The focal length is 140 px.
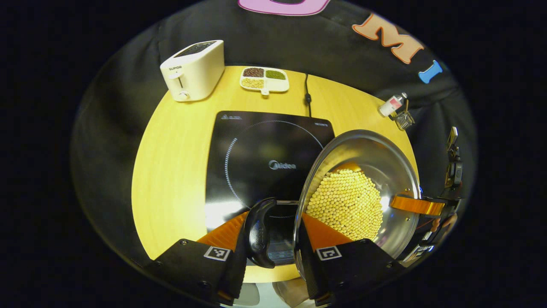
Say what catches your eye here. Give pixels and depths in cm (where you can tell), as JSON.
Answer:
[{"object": "black induction cooktop", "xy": [256, 149], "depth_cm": 24.3}, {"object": "wooden table", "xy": [171, 162], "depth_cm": 23.5}, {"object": "small bottle", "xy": [391, 105]}, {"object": "white toaster", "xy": [192, 68], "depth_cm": 18.9}, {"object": "wire basket", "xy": [404, 119]}, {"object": "steel pot", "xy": [376, 154], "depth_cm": 18.1}]

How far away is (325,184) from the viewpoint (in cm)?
18.4

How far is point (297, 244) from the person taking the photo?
91mm

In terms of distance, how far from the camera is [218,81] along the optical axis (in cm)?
34.8

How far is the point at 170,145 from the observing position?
248mm

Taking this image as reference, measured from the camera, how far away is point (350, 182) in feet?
0.62

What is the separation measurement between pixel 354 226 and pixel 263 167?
19.0 centimetres

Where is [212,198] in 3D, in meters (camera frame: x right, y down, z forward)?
(-0.104, 0.078, 0.202)

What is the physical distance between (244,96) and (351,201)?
0.38 m

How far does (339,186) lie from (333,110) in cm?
33.0

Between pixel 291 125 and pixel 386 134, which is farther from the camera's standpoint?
pixel 386 134

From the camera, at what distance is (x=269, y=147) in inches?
9.79

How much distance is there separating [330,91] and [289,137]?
14.03 inches

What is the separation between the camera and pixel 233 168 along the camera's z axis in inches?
8.80

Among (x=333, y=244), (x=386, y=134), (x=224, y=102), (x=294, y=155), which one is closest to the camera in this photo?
(x=333, y=244)

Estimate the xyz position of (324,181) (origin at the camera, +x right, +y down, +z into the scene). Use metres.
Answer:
(0.071, 0.040, 0.186)

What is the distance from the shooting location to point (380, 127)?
1.426 feet

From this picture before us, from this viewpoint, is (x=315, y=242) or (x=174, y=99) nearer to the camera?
(x=315, y=242)
